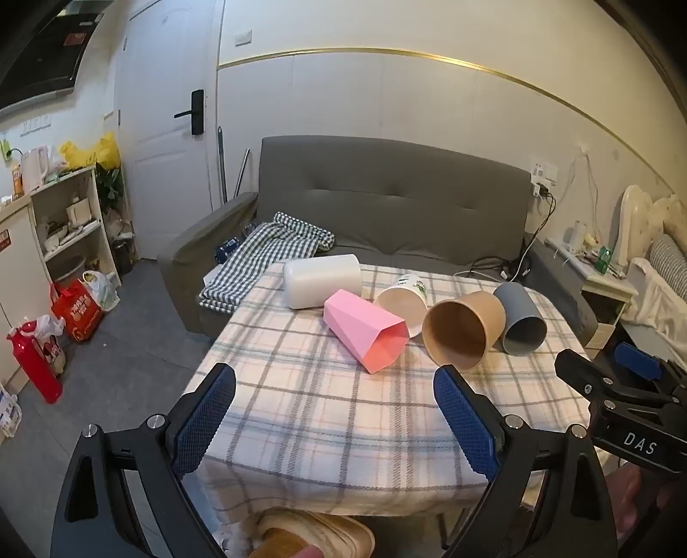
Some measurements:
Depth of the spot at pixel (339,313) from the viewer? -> 30.2 cm
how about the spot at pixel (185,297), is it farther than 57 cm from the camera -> Yes
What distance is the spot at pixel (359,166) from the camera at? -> 93.4 cm
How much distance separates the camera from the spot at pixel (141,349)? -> 92.0 cm
